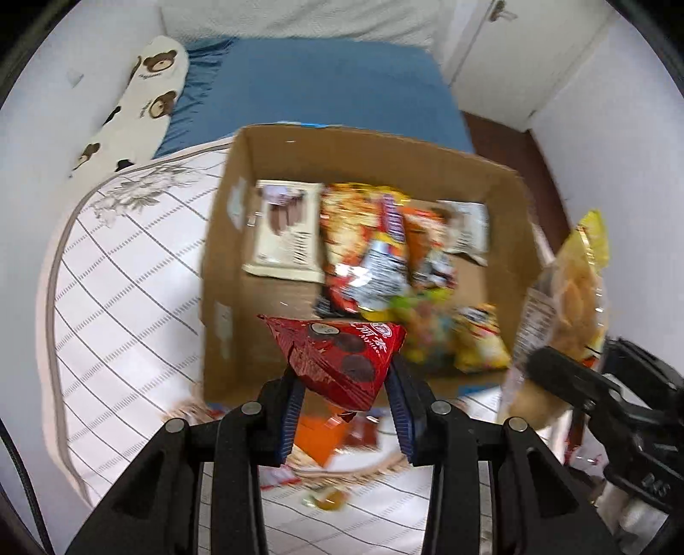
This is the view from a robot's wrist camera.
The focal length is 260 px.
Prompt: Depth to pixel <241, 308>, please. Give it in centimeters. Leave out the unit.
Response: 28.0

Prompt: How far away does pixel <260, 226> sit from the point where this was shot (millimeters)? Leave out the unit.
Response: 282

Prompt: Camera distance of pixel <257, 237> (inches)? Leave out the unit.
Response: 11.0

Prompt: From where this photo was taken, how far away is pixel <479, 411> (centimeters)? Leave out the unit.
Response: 32.9

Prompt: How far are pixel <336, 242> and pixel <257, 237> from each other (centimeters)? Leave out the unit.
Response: 8.9

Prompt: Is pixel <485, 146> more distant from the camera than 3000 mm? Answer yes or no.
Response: no

